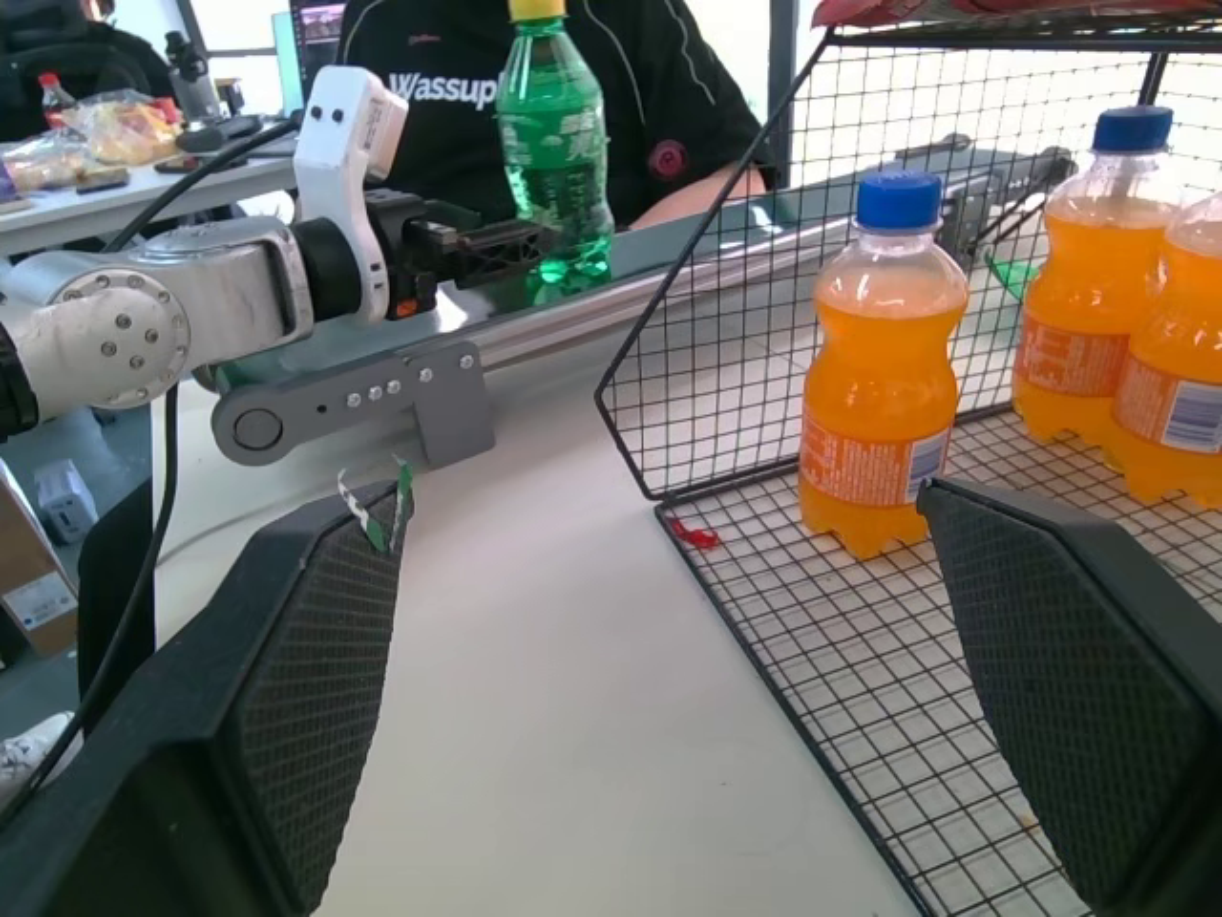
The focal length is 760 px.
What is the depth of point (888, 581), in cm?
32.3
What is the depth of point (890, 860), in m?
0.223
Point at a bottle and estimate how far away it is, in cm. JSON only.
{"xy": [892, 291], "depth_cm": 27.8}
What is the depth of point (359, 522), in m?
0.082
